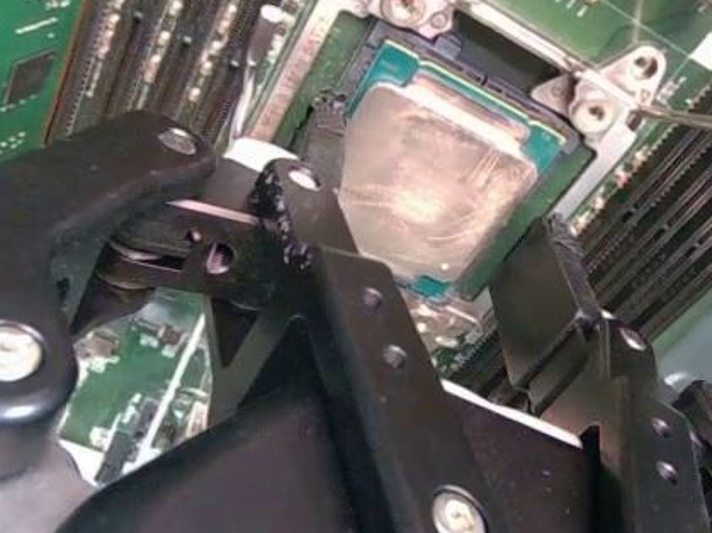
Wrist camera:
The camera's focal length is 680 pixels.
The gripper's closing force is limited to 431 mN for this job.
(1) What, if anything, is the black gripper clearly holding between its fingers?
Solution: The gripper's fingers are spread apart and do not appear to be holding anything.
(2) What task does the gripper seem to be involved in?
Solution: It seems to be installing or removing a processor on a computer motherboard.
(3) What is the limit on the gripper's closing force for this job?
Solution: The closing force is limited to 431 mN.
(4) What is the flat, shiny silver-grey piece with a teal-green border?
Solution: A computer processor (CPU)
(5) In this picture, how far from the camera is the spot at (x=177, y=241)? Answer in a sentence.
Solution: The spot at (x=177, y=241) lies at roughly 100 mm from the camera.
